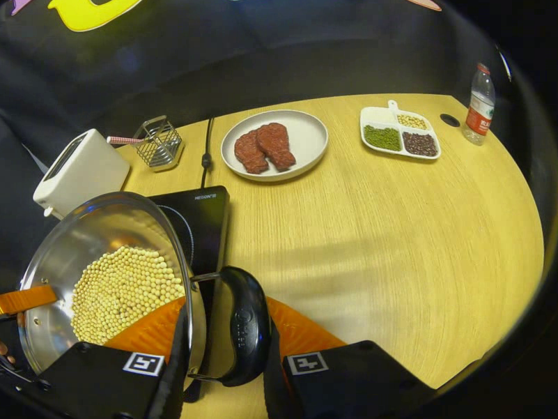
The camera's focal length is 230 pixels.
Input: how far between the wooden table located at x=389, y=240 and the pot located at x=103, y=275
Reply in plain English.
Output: The distance from the wooden table located at x=389, y=240 to the pot located at x=103, y=275 is 36.4 centimetres.
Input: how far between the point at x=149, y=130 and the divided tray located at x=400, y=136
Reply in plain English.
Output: The distance from the point at x=149, y=130 to the divided tray located at x=400, y=136 is 55.3 centimetres.
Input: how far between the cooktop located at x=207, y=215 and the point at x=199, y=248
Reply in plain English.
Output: The distance from the cooktop located at x=207, y=215 to the point at x=199, y=248 is 5.6 centimetres.
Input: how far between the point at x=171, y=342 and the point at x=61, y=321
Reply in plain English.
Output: The distance from the point at x=171, y=342 to the point at x=61, y=321 is 23.1 centimetres.
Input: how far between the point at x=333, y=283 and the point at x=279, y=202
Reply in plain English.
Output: The distance from the point at x=333, y=283 to the point at x=279, y=202 is 16.4 centimetres.
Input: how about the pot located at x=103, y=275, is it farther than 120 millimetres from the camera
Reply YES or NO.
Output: YES
